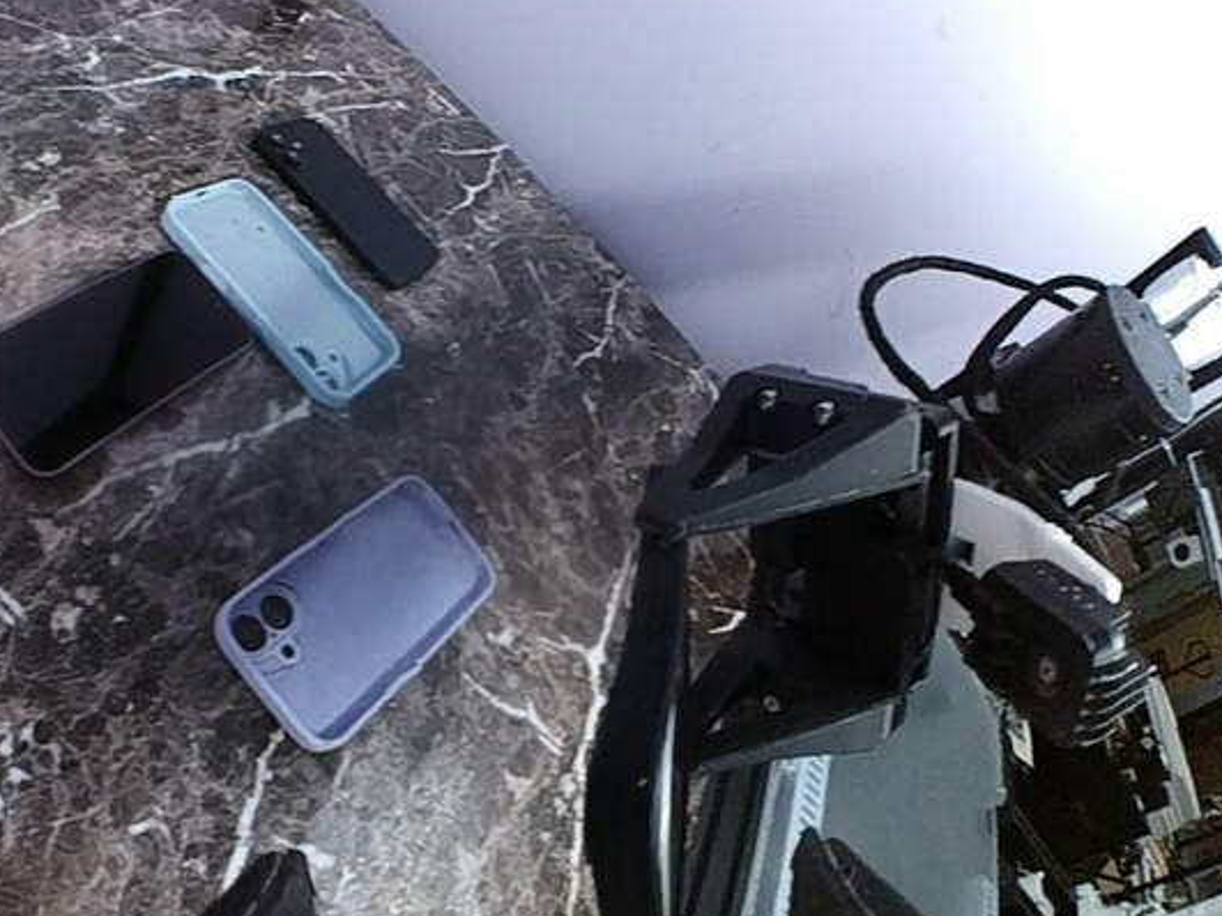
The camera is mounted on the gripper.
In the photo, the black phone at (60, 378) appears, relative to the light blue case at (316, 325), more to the left.
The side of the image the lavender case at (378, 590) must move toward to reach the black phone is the left.
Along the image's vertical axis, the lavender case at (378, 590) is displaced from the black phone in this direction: down.
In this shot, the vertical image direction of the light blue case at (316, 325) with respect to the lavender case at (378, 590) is up.
